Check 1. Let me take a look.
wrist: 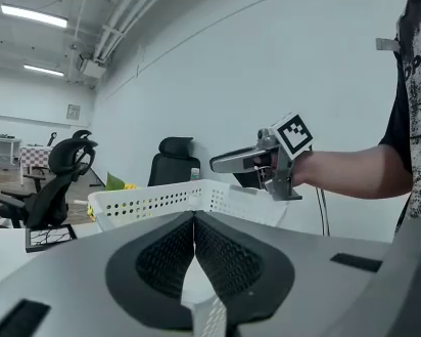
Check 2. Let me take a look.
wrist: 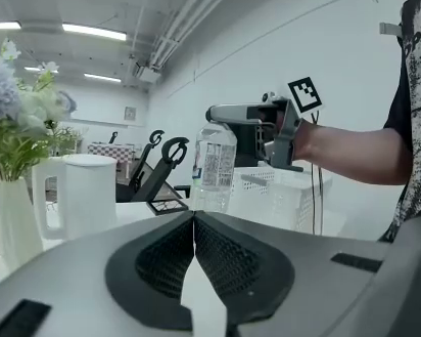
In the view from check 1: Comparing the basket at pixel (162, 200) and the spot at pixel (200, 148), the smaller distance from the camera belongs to the basket at pixel (162, 200).
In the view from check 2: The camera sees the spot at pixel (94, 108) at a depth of 4.4 m.
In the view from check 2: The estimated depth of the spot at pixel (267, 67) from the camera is 1.2 m.
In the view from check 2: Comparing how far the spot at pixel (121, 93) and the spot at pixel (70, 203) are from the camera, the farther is the spot at pixel (121, 93).
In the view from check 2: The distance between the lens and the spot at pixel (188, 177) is 2.7 m.
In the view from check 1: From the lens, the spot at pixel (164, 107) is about 1.5 m away.
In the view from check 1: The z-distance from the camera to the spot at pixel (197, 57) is 1.1 m.
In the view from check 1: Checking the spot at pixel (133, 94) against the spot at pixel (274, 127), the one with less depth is the spot at pixel (274, 127).
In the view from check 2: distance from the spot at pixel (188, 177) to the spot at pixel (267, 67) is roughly 2.0 m
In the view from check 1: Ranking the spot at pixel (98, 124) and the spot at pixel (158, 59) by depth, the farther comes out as the spot at pixel (98, 124).
